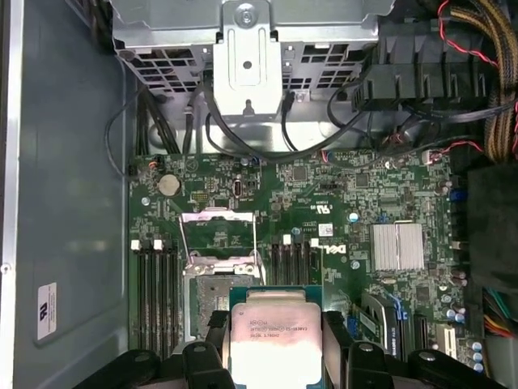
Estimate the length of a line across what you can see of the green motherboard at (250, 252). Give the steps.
Physical size: about 29.5 cm
Edges: (131, 251), (453, 256)
Apparent size = sqrt((453 - 131)^2 + (256 - 251)^2) = 322 px
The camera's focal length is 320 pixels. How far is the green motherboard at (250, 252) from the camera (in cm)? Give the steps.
Depth = focal length * physical size / apparent size = 320 * 29.5 / 322 = 29.3 cm
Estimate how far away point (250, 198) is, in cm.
30.2
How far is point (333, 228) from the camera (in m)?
0.299
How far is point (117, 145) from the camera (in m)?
0.289
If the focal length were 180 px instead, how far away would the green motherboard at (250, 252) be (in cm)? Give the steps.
Depth = focal length * physical size / apparent size = 180 * 29.5 / 322 = 16.5 cm
